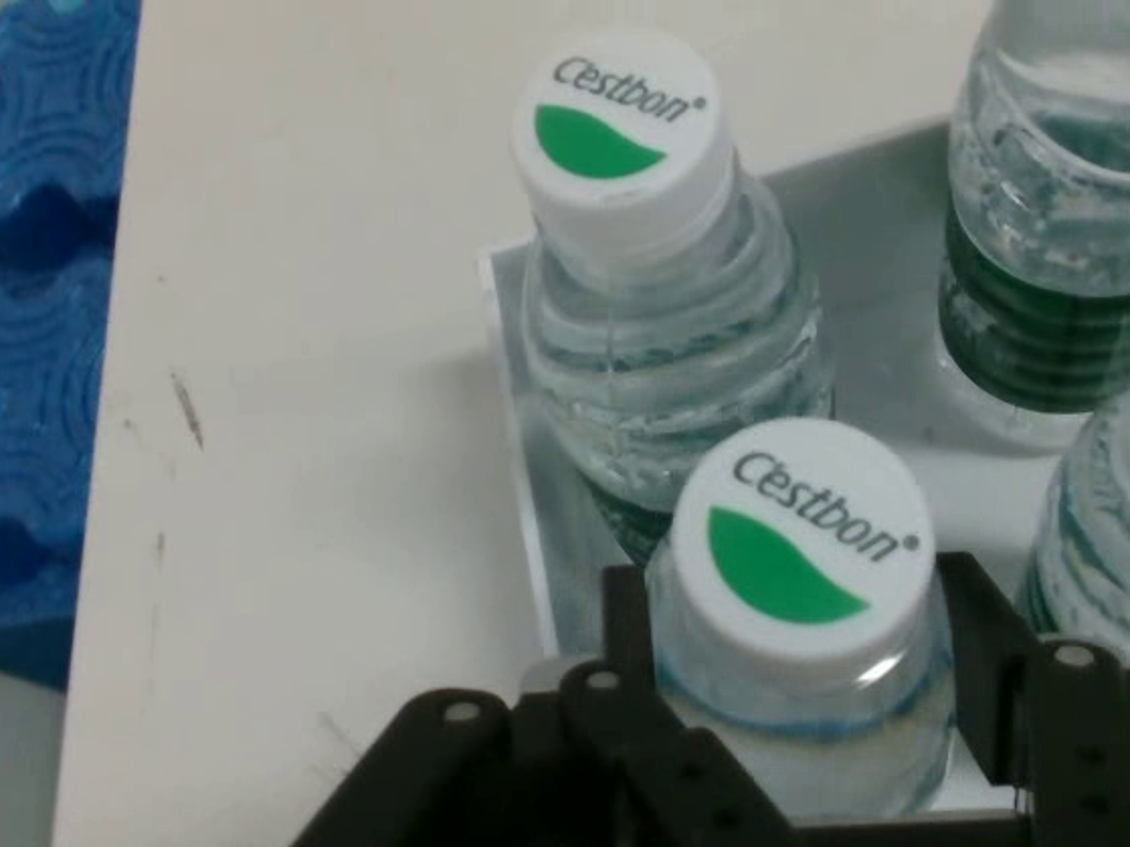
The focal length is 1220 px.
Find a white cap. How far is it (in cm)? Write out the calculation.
Location: (621, 142)
Opposite edges: (524, 181), (722, 115)
Apparent size = sqrt((722 - 524)^2 + (181 - 115)^2) = 209 px
Actual size: about 3.0 cm
Depth = focal length * actual size / apparent size = 1220 * 3.0 / 209 = 17.5 cm
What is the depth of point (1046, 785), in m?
0.112
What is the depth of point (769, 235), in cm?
20.7
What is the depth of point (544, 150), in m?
0.177
